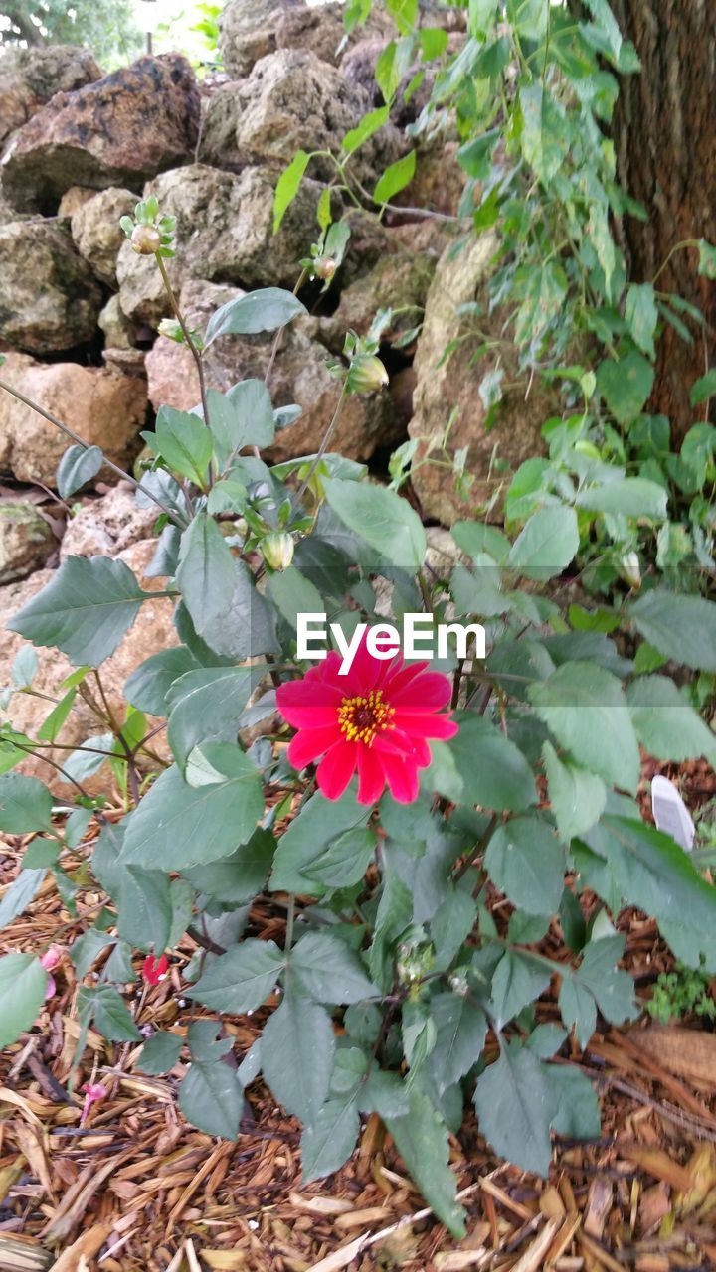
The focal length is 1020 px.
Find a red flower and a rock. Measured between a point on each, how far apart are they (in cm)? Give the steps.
Red flower: pixel (367, 722), depth ≈ 59.9 cm
Rock: pixel (463, 390), depth ≈ 124.6 cm
Offset in the image plane ≈ 37.5 cm
Depth offset = 124.6 - 59.9 = 64.7 cm
Distance = √(offset in the image plane² + depth offset²) = √(37.5² + 64.7²) = 74.8 cm
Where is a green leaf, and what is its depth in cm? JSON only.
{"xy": [429, 1159], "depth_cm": 69.7}
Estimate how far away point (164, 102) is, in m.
1.508
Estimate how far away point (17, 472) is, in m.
1.519
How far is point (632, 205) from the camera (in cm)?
101.2
